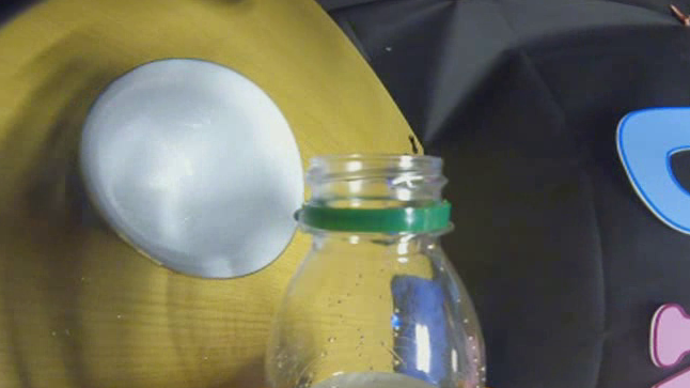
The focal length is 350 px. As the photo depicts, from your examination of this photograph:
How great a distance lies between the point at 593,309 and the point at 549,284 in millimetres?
91

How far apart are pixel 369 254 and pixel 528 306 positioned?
54.8 cm

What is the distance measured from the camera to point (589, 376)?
370 mm

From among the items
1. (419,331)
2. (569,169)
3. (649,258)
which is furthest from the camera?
(569,169)

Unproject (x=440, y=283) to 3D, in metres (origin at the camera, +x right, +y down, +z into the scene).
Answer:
(0.024, 0.025, 0.083)

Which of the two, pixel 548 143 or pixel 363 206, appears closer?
pixel 363 206

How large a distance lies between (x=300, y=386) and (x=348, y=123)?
285mm

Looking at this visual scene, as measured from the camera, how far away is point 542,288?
50.0 cm

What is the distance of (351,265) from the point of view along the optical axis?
81 mm

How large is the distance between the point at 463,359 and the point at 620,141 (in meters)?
0.66

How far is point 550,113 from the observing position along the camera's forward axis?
60.5 centimetres

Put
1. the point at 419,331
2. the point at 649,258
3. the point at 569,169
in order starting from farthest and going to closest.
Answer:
the point at 569,169
the point at 649,258
the point at 419,331

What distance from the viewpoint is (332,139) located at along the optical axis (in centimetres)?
29.1

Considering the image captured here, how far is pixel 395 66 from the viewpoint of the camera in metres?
0.54

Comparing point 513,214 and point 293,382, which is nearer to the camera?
point 293,382

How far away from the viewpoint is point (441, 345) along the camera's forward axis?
7.7 centimetres

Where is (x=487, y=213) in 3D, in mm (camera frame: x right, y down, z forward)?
(264, 29, 619)

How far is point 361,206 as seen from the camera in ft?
0.26

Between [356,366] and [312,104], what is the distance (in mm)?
237

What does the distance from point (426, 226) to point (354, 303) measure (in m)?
0.03

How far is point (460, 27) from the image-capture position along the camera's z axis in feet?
1.72

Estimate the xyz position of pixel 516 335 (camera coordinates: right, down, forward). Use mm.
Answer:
(289, 250, 489)

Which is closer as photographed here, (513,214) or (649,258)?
(649,258)
